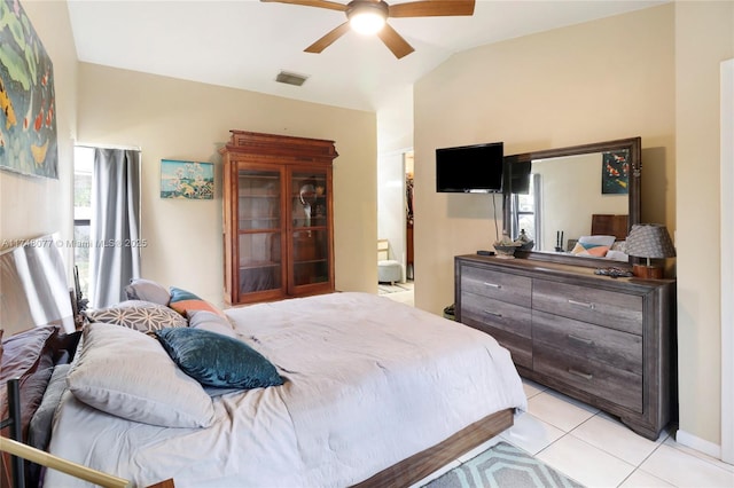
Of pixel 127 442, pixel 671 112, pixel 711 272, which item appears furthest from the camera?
pixel 671 112

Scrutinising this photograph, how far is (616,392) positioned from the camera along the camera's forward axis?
2326 millimetres

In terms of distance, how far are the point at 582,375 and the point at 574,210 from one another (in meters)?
1.24

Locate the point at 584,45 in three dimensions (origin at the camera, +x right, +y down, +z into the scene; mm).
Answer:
(1679, -1538, 2916)

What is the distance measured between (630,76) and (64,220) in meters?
4.06

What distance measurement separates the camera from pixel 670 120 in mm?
2504

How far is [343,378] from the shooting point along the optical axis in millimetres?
1599

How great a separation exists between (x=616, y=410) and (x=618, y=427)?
11 cm

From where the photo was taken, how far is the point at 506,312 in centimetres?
297

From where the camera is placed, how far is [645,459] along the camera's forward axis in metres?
2.04

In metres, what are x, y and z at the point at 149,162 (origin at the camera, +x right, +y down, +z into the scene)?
(-2.07, -0.78, 3.59)

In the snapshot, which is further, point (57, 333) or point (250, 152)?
point (250, 152)

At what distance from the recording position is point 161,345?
1.59 meters

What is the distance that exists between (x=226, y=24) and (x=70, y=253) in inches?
83.9

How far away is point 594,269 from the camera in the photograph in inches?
108

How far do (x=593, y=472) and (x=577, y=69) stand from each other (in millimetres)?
2793

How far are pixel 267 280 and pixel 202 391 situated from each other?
8.69 ft

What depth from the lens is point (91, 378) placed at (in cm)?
117

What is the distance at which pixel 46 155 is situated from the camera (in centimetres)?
180

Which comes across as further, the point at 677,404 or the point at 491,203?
the point at 491,203

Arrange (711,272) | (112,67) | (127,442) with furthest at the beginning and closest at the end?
(112,67)
(711,272)
(127,442)

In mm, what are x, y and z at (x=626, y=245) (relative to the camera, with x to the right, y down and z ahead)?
(1651, 11, 2398)

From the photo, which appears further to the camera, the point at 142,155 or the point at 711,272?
the point at 142,155
